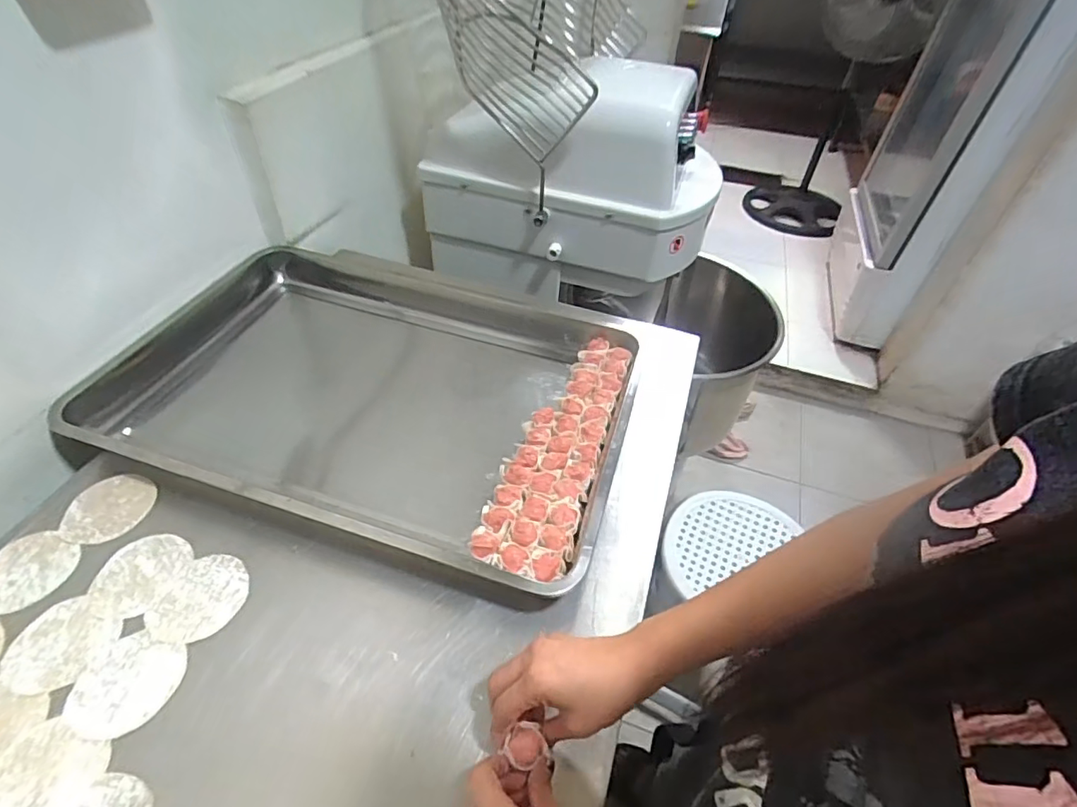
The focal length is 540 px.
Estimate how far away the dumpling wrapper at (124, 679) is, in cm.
43.5
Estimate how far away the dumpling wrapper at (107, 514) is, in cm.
54.7
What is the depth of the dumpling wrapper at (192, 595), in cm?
48.8
